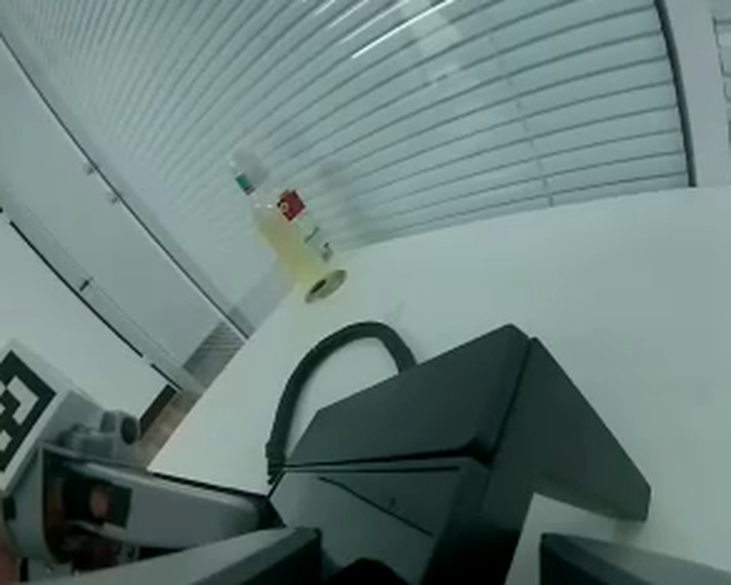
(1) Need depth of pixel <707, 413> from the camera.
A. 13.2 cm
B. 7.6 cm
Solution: A.
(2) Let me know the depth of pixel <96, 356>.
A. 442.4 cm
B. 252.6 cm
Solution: B.
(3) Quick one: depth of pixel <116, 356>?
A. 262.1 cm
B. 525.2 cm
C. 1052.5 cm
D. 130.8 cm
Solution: A.
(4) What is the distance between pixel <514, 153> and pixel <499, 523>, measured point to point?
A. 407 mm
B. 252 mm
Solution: A.
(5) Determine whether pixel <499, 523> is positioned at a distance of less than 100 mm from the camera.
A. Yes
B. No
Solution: A.
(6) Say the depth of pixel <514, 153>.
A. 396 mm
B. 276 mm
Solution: A.
